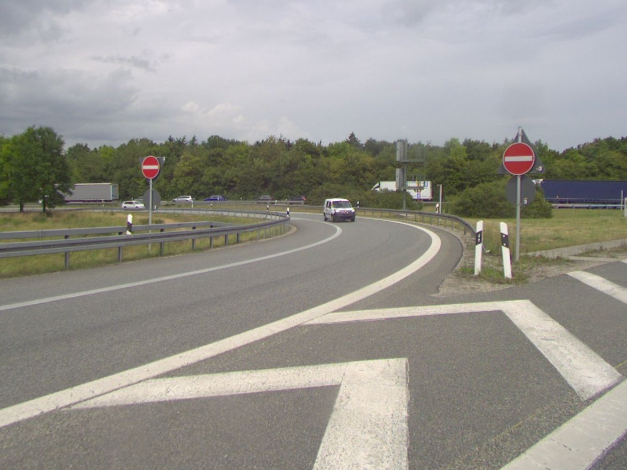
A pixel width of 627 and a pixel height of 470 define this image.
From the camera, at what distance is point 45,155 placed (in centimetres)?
6877

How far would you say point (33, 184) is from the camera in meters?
69.0

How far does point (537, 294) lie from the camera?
857 centimetres

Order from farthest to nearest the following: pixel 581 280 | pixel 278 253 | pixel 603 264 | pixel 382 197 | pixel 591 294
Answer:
1. pixel 382 197
2. pixel 278 253
3. pixel 603 264
4. pixel 581 280
5. pixel 591 294

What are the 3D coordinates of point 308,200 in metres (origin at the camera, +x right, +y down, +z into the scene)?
(-0.80, -4.76, 74.53)

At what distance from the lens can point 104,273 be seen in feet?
37.0

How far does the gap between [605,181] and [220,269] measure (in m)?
78.1

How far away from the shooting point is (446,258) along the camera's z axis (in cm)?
1361

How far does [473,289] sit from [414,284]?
949 mm

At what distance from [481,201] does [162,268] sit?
128ft

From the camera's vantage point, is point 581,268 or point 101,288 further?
point 581,268

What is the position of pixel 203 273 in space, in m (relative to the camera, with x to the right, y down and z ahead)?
(-2.38, 0.79, 11.29)

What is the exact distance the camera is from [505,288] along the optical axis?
9.17 m

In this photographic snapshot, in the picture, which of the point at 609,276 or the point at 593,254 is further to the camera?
the point at 593,254

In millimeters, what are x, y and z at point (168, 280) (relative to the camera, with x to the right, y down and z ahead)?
(-2848, 852, 10161)

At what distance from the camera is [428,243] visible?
1865 centimetres

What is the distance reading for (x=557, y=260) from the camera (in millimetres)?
13527

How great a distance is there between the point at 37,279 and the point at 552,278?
9942mm

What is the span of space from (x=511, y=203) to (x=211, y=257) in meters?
35.7

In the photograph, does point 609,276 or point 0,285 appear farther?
point 609,276

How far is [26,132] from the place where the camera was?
69.5 meters

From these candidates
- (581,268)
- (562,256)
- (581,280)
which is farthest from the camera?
(562,256)

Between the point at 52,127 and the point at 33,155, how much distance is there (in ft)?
17.8
